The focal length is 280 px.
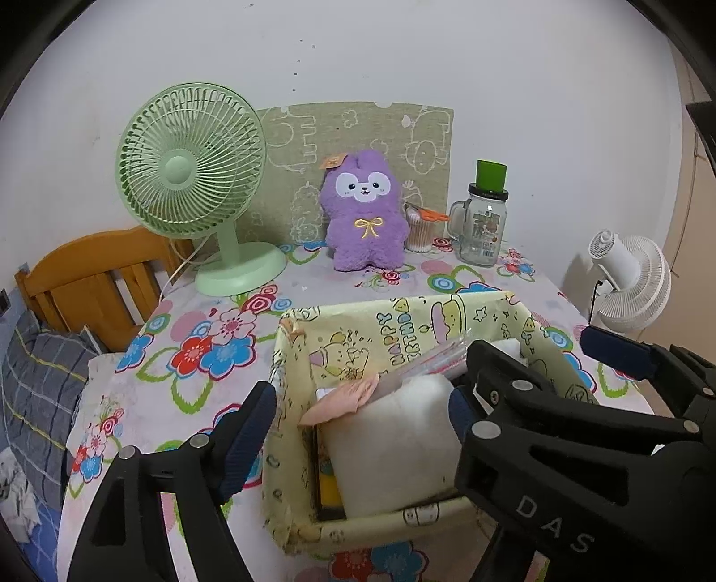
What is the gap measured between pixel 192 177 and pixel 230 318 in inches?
7.71

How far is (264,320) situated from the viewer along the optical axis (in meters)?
0.347

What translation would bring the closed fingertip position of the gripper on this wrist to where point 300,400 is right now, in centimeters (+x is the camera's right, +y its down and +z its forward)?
(-4.0, 2.5, 4.7)

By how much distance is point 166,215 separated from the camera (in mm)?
269

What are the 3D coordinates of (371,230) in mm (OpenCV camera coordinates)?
(17, -128, 413)

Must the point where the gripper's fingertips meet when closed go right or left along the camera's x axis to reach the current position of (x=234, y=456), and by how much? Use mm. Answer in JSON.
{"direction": "left", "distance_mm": 39}

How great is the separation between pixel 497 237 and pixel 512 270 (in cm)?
7.2

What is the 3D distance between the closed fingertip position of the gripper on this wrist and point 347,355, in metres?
0.090

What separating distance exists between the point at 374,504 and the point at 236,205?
1.163 feet

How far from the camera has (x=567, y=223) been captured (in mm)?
561

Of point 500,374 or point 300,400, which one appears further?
point 300,400

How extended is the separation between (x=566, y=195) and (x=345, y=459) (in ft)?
2.487

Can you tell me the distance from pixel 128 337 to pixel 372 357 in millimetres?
794

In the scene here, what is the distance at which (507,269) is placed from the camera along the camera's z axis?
451 millimetres

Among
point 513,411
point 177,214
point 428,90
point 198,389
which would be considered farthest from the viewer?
point 428,90

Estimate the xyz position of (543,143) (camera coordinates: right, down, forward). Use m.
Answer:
(0.419, -0.390, 0.437)

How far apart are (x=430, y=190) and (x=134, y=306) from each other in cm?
80.5

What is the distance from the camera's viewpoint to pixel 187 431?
21.1 centimetres

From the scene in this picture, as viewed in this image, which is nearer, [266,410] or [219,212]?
[266,410]

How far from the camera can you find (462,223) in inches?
17.27

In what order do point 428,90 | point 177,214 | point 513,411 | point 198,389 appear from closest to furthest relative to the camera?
point 513,411 < point 198,389 < point 177,214 < point 428,90

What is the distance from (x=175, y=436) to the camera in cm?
20.4

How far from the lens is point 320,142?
43.6cm

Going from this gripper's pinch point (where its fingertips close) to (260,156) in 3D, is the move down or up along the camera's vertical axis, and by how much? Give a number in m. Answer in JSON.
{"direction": "up", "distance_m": 0.227}

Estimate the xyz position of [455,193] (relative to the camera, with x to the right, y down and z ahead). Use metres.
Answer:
(0.198, -0.249, 0.514)

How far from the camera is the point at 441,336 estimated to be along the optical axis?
222mm
